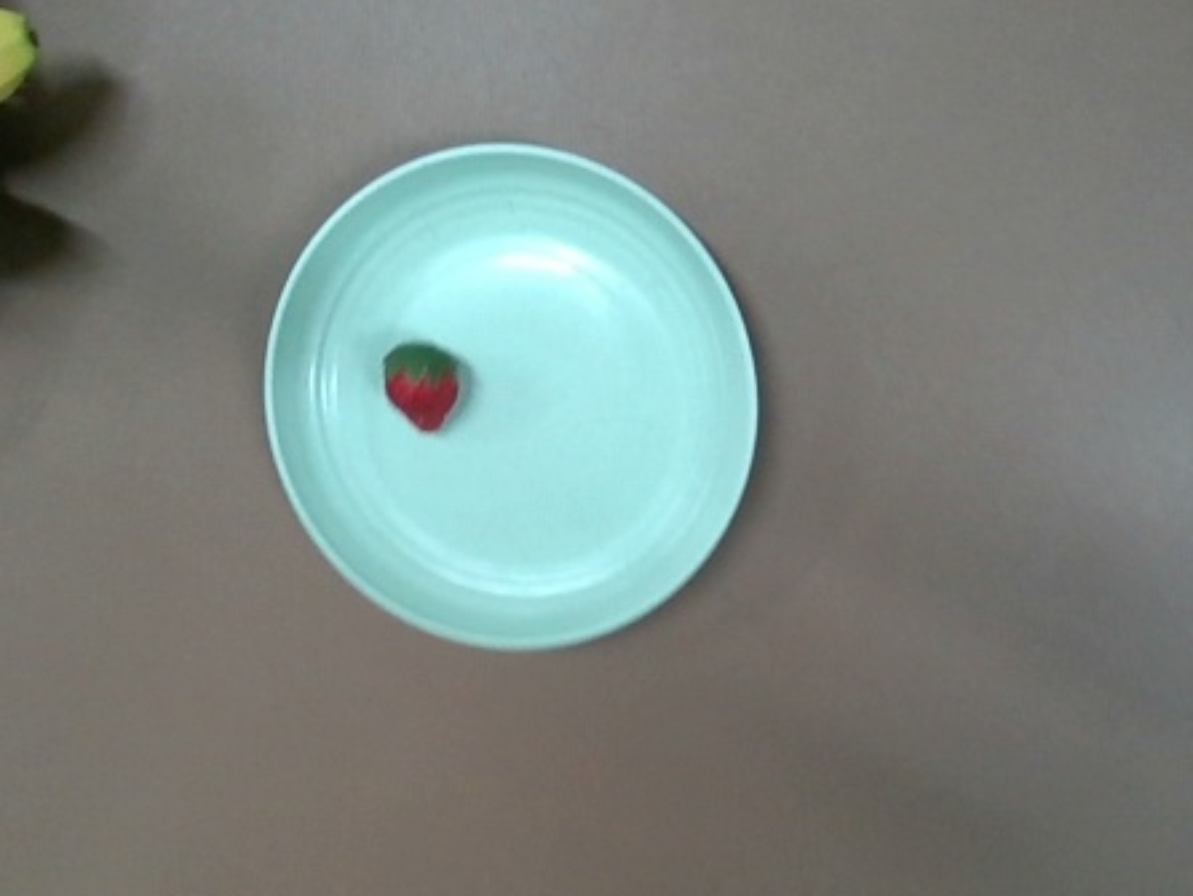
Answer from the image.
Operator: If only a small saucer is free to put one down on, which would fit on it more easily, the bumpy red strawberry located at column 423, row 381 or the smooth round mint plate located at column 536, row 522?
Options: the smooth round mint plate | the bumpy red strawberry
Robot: the bumpy red strawberry
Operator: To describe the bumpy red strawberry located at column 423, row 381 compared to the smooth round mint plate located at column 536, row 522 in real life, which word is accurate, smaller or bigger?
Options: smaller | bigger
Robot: smaller
